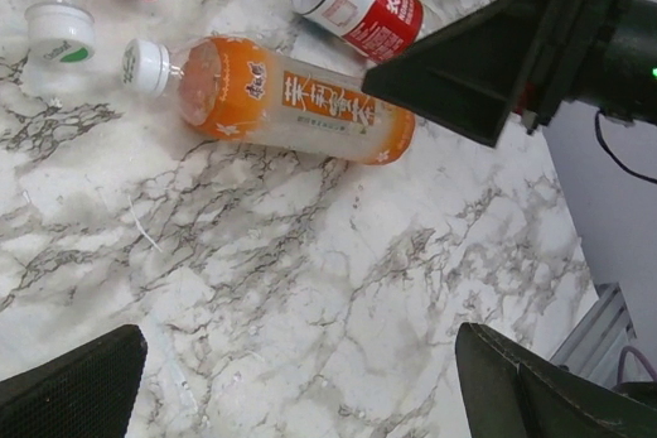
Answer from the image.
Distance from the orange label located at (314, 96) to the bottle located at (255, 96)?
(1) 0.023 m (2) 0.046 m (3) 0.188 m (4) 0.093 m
(2)
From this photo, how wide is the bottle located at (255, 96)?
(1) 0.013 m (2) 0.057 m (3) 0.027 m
(2)
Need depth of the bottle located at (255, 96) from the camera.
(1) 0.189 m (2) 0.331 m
(2)
